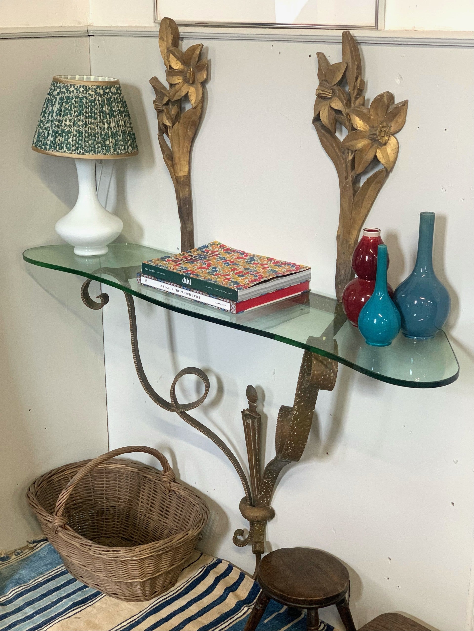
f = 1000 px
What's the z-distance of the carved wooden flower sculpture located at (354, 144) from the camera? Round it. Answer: 7 ft.
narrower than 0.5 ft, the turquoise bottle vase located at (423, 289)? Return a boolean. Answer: True
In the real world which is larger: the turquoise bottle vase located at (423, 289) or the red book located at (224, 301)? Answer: The red book.
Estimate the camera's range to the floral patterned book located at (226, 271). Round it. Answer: 7 ft.
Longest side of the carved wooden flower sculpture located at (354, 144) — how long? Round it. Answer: 2 ft.
